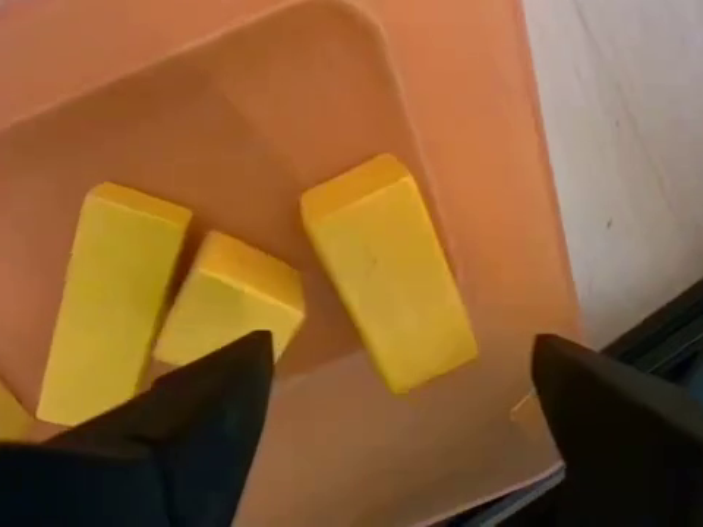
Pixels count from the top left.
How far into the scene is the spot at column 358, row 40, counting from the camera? 0.134 m
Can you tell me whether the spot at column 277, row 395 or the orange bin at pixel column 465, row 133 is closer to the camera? the orange bin at pixel column 465, row 133
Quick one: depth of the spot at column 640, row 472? 0.071 m
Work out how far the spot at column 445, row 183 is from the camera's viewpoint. 0.156 m
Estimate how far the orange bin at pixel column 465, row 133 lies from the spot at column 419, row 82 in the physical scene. 0.022 m
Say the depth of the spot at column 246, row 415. 0.088 m
